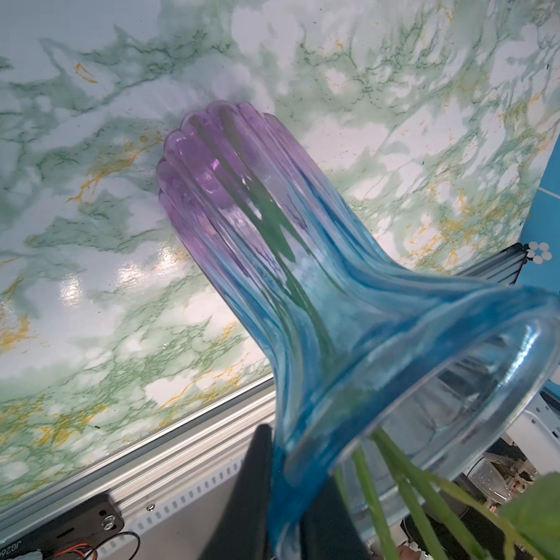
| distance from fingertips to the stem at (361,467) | 1 inch. |
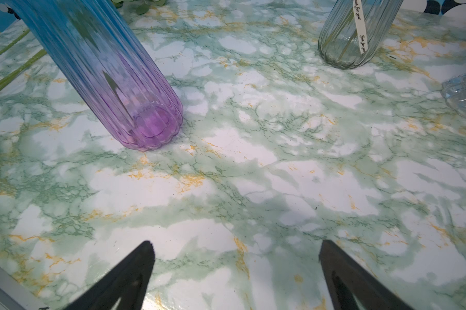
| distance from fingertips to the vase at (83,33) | 8 inches. |
